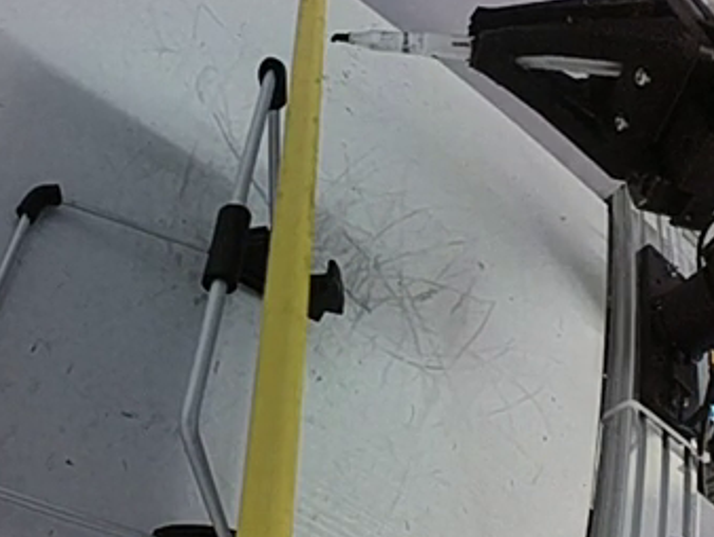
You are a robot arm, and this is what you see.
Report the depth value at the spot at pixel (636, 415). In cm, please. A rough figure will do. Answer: 50 centimeters, roughly.
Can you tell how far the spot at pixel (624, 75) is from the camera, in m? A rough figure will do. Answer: It's roughly 0.25 meters from the lens.
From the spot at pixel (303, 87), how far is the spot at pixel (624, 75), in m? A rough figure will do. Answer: It's about 0.17 meters.
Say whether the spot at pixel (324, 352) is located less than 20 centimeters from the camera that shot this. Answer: no
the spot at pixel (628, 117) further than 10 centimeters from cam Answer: yes
